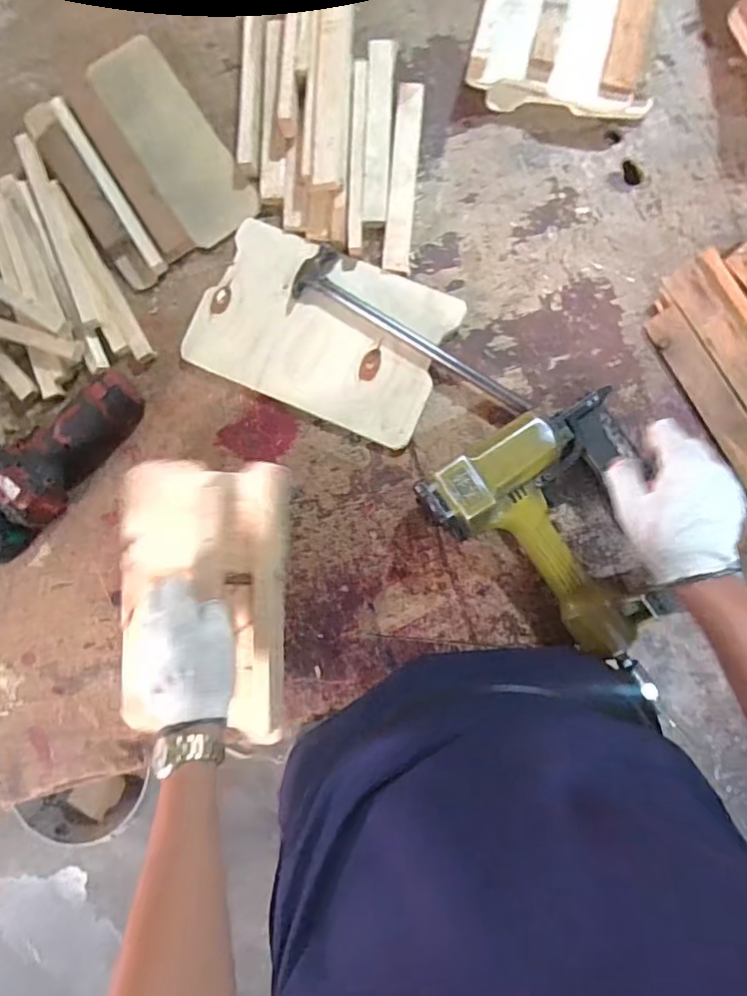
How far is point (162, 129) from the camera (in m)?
0.684
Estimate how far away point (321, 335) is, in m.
0.647
